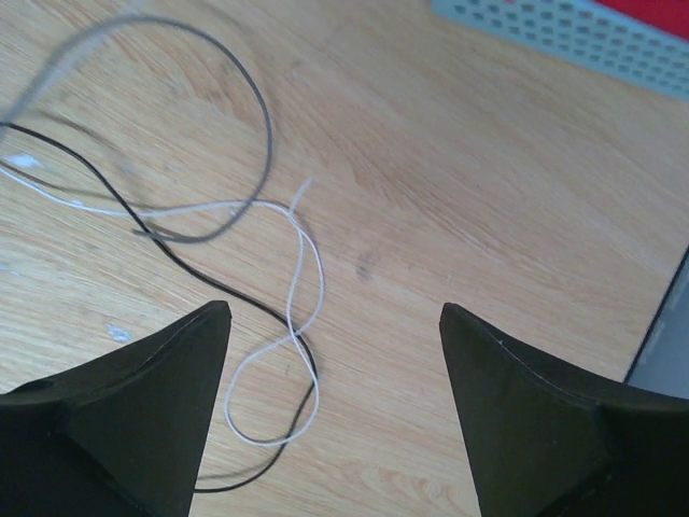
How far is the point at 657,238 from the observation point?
400mm

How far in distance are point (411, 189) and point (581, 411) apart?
0.875 ft

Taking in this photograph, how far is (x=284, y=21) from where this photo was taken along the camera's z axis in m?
0.269

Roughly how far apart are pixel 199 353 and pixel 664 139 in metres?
0.445

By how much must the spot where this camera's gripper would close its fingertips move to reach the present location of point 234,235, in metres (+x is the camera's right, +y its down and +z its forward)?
(-0.070, -0.035, 0.134)

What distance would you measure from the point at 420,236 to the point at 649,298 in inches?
10.32

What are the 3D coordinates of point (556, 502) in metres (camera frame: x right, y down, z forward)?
(0.036, 0.041, 0.072)

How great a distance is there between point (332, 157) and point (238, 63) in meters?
0.084

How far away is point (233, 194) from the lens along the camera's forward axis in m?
0.278

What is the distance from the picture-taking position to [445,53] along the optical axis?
305mm

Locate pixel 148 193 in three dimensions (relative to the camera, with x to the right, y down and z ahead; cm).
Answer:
(-12.5, -4.2, 26.3)

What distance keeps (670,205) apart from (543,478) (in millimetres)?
434

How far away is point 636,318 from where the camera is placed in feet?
1.346

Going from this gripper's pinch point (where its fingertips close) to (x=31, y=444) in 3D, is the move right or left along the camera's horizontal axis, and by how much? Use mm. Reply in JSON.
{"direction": "left", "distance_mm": 37}

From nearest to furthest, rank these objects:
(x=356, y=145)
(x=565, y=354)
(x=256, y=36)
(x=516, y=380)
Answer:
1. (x=516, y=380)
2. (x=256, y=36)
3. (x=356, y=145)
4. (x=565, y=354)

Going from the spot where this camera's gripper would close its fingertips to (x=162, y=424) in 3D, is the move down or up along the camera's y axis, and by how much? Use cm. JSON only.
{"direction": "down", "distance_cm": 1.9}

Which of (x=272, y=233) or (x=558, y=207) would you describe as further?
(x=558, y=207)

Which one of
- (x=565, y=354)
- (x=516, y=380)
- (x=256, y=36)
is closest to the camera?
(x=516, y=380)

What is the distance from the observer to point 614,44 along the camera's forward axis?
0.282 meters

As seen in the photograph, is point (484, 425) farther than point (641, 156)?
No

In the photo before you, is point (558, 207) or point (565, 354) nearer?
point (558, 207)

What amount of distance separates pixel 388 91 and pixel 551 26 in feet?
0.370

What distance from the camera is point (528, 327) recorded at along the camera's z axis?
0.372m

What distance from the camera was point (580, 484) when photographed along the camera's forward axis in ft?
0.207

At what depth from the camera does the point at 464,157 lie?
12.78 inches

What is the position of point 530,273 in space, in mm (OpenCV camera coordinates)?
(157, 10, 362)

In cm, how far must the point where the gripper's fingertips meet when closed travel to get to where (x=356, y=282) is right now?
16.7
